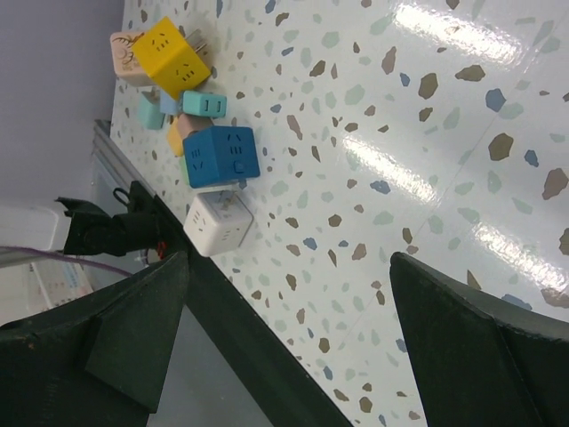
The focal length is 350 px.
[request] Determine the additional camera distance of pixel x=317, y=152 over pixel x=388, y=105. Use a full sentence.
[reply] Behind pixel x=388, y=105, at a greater camera distance, sits pixel x=317, y=152, by 5.7 cm.
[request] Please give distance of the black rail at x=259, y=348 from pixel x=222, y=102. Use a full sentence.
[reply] A straight line from the black rail at x=259, y=348 to pixel x=222, y=102 would be 31.3 cm long.
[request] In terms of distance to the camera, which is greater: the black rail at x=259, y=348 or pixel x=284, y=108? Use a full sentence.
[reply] Checking the black rail at x=259, y=348 against pixel x=284, y=108, the farther from the camera turns out to be the black rail at x=259, y=348.
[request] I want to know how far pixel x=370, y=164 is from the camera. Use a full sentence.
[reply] From where the picture was taken, pixel x=370, y=164 is about 31.1 cm away.
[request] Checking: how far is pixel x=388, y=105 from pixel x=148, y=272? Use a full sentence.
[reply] A string stretched from pixel x=388, y=105 to pixel x=148, y=272 would measure 24.5 cm.
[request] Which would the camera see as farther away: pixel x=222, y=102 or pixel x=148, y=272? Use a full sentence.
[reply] In this photo, of pixel x=222, y=102 and pixel x=148, y=272, the more distant one is pixel x=222, y=102.
